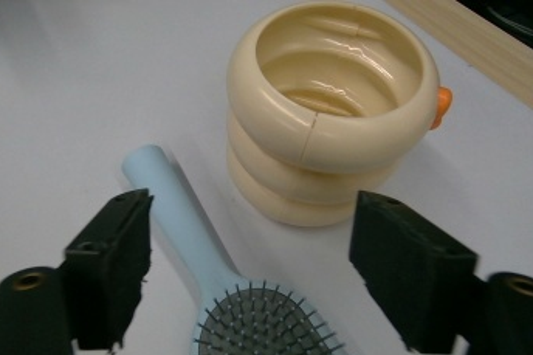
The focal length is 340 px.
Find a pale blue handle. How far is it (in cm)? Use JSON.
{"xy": [149, 171], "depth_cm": 21.9}
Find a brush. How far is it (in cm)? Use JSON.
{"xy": [262, 330], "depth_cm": 17.2}
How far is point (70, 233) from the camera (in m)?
0.225
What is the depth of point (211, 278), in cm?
19.6
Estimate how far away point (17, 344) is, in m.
0.051
